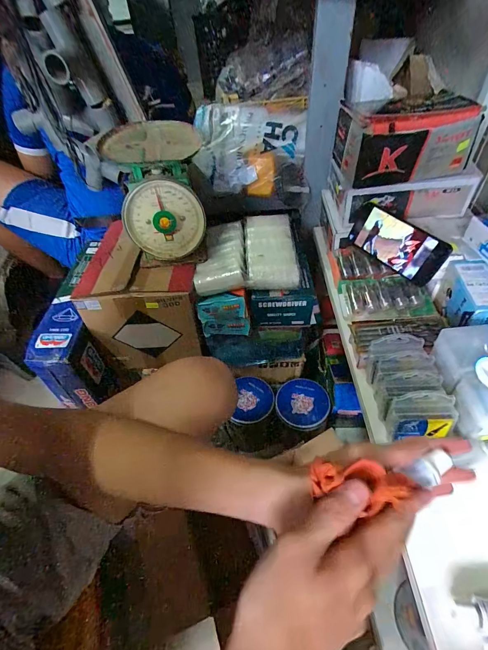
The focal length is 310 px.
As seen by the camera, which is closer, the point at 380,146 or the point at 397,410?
the point at 397,410

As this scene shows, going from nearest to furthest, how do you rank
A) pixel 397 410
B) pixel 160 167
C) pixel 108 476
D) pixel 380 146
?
1. pixel 108 476
2. pixel 397 410
3. pixel 380 146
4. pixel 160 167

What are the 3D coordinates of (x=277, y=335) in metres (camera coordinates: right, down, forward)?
(0.068, 0.023, 0.650)

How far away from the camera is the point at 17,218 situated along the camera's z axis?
0.872 meters

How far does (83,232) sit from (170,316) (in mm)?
482

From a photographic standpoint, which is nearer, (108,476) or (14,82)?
(108,476)

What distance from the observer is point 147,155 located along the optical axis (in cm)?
52.1

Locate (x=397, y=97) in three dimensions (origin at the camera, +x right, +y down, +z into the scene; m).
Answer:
(0.285, -0.420, 0.582)

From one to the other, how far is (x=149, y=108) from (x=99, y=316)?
0.435m

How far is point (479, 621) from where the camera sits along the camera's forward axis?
0.928 feet

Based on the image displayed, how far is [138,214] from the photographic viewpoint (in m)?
0.556

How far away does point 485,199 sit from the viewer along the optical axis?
0.614 metres

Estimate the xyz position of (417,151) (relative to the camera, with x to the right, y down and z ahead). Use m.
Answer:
(0.270, -0.269, 0.489)

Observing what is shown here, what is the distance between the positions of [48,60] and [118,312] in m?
0.405

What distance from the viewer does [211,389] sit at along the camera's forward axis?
40.3 centimetres

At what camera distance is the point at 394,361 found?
42.6 centimetres

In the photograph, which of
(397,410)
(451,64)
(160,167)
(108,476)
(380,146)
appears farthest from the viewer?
(451,64)

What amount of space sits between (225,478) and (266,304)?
13.97 inches

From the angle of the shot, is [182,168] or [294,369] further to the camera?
[294,369]

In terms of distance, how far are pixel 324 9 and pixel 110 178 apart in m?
0.503

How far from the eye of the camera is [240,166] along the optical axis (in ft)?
2.269

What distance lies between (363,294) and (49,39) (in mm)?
662

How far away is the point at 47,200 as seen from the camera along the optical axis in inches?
34.34
